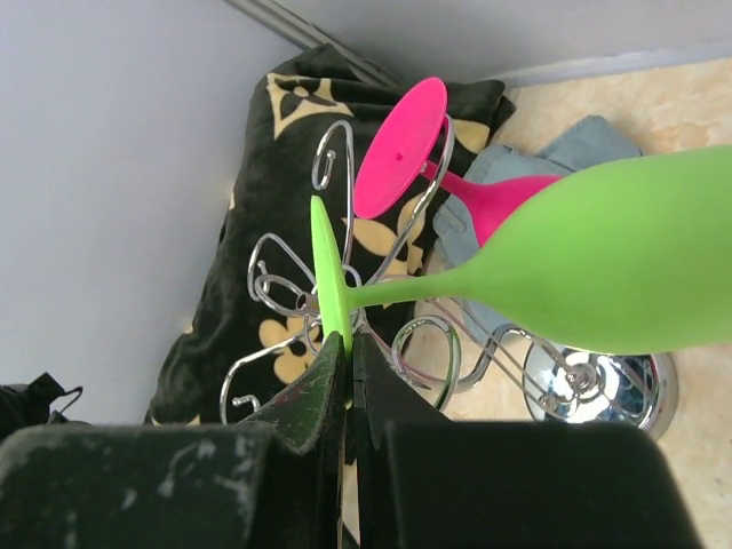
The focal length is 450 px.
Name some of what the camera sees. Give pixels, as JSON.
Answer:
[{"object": "pink glass", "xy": [403, 146]}, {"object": "green wine glass", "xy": [618, 257]}]

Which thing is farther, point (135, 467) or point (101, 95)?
point (101, 95)

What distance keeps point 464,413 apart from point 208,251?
47.8 cm

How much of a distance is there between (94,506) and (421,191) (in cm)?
60.5

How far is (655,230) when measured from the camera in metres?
0.135

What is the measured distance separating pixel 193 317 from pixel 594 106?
66.6 cm

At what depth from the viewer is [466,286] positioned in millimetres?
158

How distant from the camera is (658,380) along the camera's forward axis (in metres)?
0.387

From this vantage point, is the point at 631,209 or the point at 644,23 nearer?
the point at 631,209

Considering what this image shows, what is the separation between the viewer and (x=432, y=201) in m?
0.627

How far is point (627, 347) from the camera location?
15.0 centimetres

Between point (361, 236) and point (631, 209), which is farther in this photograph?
point (361, 236)

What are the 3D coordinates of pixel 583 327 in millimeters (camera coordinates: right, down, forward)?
(73, 17, 149)

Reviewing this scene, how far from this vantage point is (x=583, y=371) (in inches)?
17.16

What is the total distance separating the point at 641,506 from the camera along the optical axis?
0.100ft

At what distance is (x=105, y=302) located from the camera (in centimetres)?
68.5

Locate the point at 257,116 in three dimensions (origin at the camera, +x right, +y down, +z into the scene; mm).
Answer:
(-152, -229, 631)

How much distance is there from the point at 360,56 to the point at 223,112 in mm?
254
